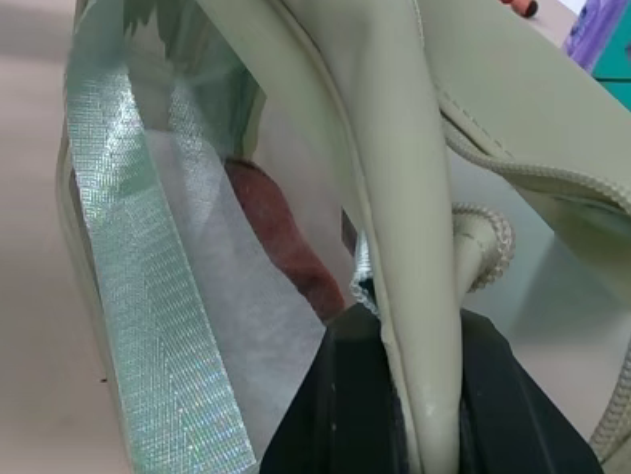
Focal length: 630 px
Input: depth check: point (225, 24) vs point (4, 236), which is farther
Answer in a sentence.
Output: Seen from the camera, of point (225, 24) and point (4, 236) the further one is point (4, 236).
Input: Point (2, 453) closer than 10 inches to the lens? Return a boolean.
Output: True
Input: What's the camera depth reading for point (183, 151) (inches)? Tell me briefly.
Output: Point (183, 151) has a depth from the camera of 7.6 inches.
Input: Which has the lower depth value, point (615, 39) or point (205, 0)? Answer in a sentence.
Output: When point (615, 39) and point (205, 0) are compared by distance to the camera, the closer is point (205, 0).
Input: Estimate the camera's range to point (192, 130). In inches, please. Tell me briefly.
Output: The image puts point (192, 130) at a depth of 7.8 inches.
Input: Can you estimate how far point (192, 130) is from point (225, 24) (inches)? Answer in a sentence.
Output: In the real scene, point (225, 24) and point (192, 130) are separated by 3.0 inches, point to point.
